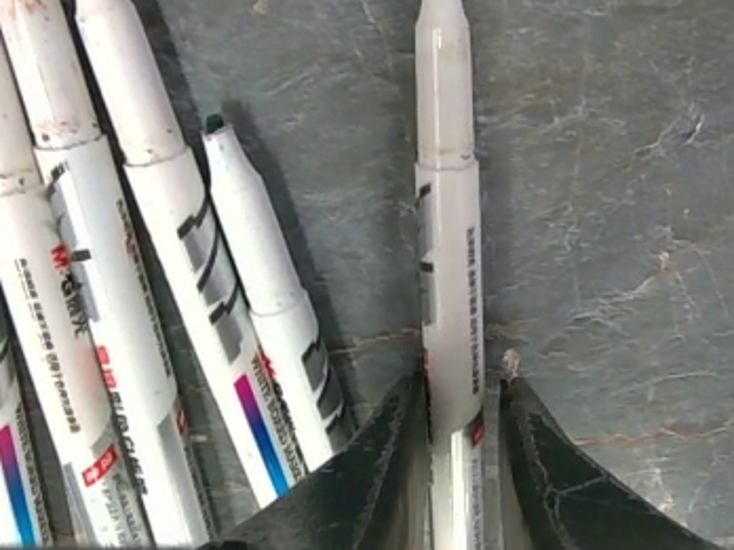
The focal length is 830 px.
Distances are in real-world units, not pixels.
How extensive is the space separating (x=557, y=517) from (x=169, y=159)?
0.246ft

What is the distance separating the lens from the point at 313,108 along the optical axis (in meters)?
0.129

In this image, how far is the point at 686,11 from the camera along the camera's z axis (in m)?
0.125

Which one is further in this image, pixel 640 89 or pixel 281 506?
pixel 640 89

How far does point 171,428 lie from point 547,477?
71mm

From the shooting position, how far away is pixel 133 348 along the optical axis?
0.439ft

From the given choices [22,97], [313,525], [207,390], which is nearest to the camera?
[313,525]

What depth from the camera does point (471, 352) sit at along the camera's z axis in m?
0.137

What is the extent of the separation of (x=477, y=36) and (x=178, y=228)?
0.053 m

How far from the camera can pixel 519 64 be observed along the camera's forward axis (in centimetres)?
12.8

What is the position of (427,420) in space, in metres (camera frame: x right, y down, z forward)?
(0.010, 0.025, 0.138)

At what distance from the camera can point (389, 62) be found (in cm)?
12.7

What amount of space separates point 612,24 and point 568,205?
0.030 metres

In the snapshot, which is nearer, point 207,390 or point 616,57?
point 616,57

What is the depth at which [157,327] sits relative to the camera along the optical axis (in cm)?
13.6

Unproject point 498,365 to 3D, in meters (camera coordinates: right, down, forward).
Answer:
(0.024, 0.017, 0.150)

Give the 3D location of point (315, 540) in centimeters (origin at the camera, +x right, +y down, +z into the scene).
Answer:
(-0.5, 2.5, 7.8)

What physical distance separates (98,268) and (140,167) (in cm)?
1.7

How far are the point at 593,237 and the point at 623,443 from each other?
0.046 meters

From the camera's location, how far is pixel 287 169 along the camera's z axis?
13.3 centimetres

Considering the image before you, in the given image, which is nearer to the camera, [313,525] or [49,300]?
[313,525]

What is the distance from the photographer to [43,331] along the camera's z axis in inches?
5.17

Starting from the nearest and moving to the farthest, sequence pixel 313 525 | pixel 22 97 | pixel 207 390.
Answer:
pixel 313 525 → pixel 22 97 → pixel 207 390
